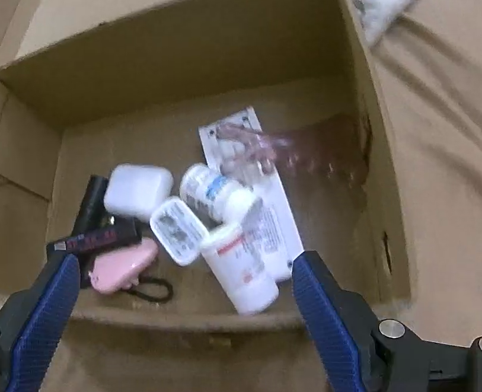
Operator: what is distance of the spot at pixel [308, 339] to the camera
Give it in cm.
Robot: 21.4 cm
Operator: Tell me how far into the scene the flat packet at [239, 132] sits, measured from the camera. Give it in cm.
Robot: 23.7 cm
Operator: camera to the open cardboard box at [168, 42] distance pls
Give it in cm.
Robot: 23.5 cm
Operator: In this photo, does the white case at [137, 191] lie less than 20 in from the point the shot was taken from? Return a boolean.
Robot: true
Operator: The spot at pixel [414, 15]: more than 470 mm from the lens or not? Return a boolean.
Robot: false
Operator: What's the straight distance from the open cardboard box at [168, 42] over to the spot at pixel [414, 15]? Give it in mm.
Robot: 203 mm
